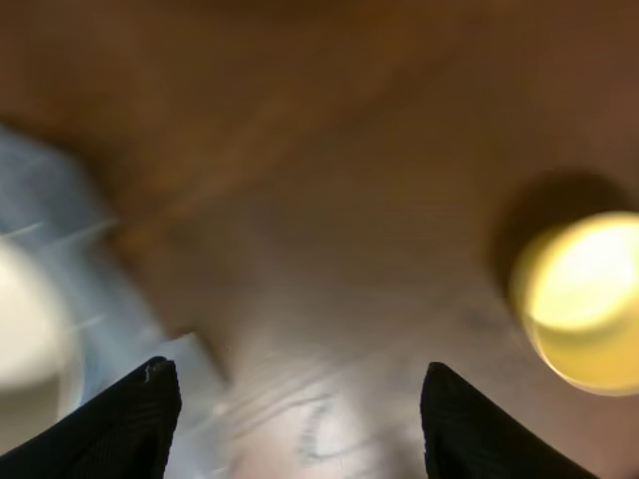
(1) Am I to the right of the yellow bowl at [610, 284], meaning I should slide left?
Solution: No.
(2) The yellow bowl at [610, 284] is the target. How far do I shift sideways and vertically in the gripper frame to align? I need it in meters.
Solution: 0.242 to the right; 0.098 down
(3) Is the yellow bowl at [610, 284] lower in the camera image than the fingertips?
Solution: No.
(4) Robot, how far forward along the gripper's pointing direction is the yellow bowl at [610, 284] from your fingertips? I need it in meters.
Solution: 0.215
